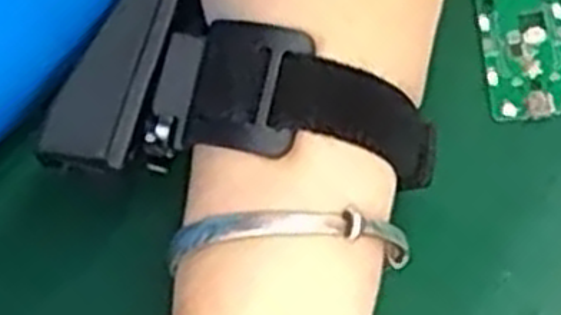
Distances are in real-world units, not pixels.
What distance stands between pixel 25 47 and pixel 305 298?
0.113 m

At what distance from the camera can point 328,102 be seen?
271mm

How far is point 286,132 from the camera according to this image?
0.270m

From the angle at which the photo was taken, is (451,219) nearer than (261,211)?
No

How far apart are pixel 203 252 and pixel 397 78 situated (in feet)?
0.232

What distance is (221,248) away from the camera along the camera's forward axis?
268 mm

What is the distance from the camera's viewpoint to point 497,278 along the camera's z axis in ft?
1.060

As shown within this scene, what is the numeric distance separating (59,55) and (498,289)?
0.506 feet

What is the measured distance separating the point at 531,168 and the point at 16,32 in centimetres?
16.8

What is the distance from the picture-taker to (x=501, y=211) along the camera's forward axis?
33.1cm

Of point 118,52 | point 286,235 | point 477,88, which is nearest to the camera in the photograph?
point 286,235

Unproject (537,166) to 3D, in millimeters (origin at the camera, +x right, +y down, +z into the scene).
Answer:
(86, 3, 337)

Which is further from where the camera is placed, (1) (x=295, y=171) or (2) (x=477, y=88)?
(2) (x=477, y=88)

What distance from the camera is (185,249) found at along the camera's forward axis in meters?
0.278

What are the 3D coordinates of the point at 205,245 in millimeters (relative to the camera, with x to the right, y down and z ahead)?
(-20, 23, 272)

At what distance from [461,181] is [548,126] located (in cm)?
3.6

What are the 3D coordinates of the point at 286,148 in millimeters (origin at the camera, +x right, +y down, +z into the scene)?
(2, -2, 271)

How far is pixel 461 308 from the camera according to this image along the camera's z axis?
0.321 m

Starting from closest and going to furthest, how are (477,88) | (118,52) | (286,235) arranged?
(286,235), (118,52), (477,88)

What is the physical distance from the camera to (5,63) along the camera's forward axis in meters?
0.305

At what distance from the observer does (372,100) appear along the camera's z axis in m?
0.277

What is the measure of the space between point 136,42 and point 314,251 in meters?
0.087
